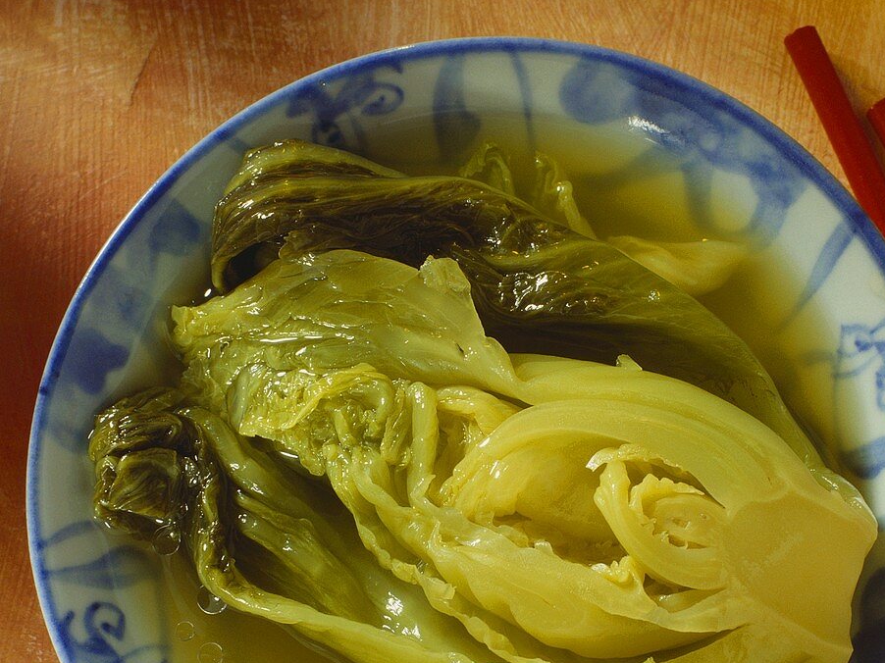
depth from camera for the bowl rim
Answer in centimetres. Format: JSON
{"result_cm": 31.3}
Say the depth of the pickled chinese cabbage at x=485, y=494. Answer in centimetres. Format: JSON
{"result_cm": 29.6}
Is distance camera to pixel x=637, y=16 smaller than 50cm? Format: JSON
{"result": true}
How distant is the pickled chinese cabbage at x=485, y=494 from the bowl rim at x=673, y=88 in centimetres? Format: JSON
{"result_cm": 9.5}
Has pixel x=668, y=464 got more than 70cm of space between it and the camera? Format: JSON
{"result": false}
is pixel x=367, y=326 further away than 45cm from cam
Format: JSON
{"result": false}
